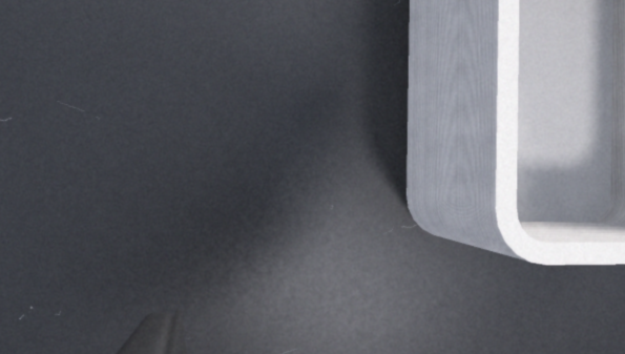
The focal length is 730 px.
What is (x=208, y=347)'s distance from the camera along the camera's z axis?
264mm

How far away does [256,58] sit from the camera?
10.44 inches

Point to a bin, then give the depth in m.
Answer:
(586,79), 0.290 m

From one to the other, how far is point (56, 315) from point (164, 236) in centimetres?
4.5

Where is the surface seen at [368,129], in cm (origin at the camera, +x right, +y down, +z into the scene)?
(2.1, -1.8, 27.5)

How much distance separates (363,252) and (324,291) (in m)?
0.021

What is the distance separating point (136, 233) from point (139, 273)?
0.014 metres

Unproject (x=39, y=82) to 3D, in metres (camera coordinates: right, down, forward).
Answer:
(-0.094, -0.033, 0.250)

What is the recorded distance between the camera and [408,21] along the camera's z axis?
0.277 metres

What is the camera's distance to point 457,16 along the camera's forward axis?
0.763ft

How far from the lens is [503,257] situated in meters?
0.287

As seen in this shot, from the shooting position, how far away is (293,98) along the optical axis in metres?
0.268

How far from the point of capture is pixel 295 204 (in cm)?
27.0

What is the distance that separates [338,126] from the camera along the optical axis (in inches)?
10.72
